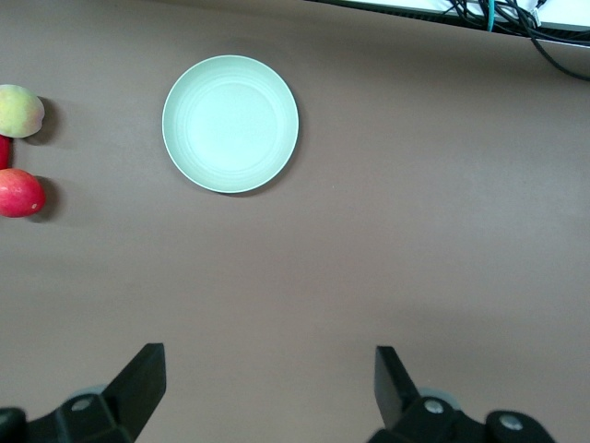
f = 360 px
1. Where along the depth axis is the mint plate at column 230, row 125, counting from the camera? Measure in centimetres. A rough figure will do. Number only.
61
2. Estimate how far from the lens the surface at column 38, row 396 is. Measure in centimetres. A rough figure will do. Number only.
64
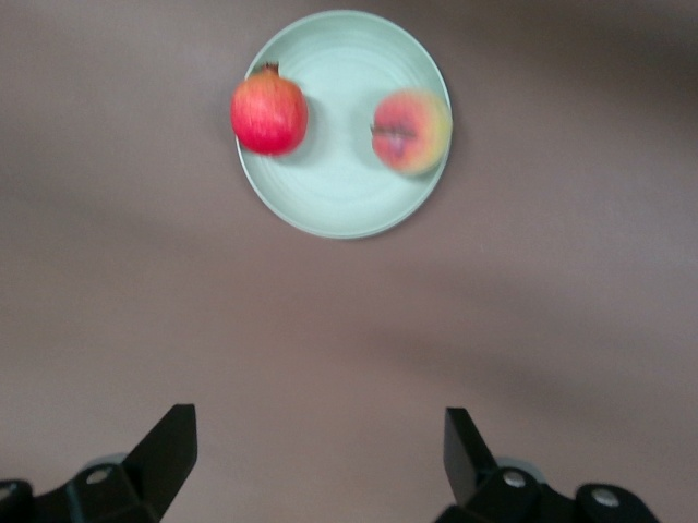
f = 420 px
3. Where along the depth axis is the plate at column 344, row 191, counting from the camera? Measure in centimetres. A rough figure will do. Number only.
47
4. Estimate how far from the lens the pomegranate at column 268, row 113 is. Measure in centimetres. A rough figure will do. Number only.
39
